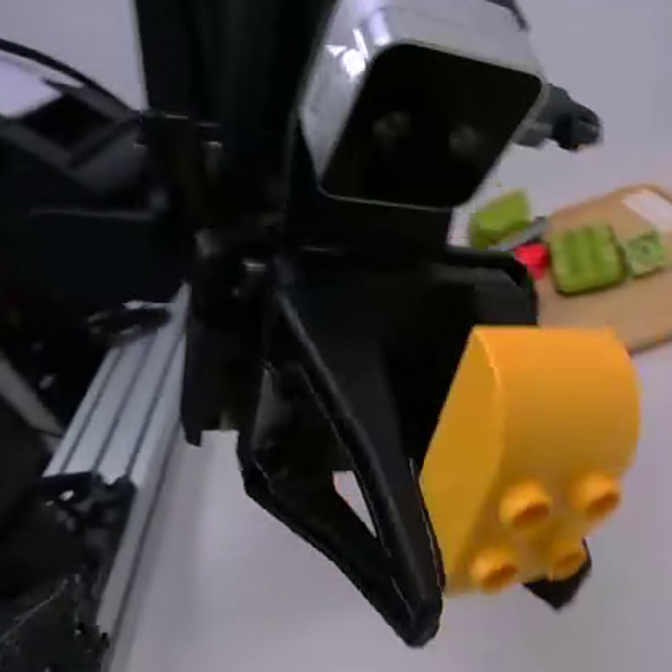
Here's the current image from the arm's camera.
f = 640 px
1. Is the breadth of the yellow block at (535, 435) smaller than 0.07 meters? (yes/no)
yes
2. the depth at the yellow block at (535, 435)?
Its depth is about 103 millimeters.
